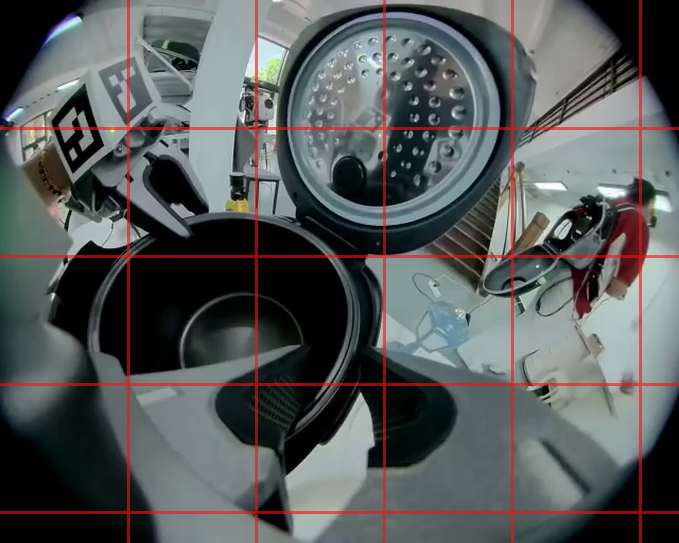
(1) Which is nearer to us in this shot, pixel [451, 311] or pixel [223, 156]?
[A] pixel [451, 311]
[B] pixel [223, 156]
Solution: [A]
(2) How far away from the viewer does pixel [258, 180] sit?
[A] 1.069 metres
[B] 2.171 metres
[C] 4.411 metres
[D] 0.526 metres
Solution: [A]
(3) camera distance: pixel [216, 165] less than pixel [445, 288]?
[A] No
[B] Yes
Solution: [B]
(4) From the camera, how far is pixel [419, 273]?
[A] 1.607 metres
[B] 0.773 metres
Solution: [A]
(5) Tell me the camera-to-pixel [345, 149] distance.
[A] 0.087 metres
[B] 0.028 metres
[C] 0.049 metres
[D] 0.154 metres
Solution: [D]
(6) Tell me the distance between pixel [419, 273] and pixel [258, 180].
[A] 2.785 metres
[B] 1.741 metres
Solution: [B]
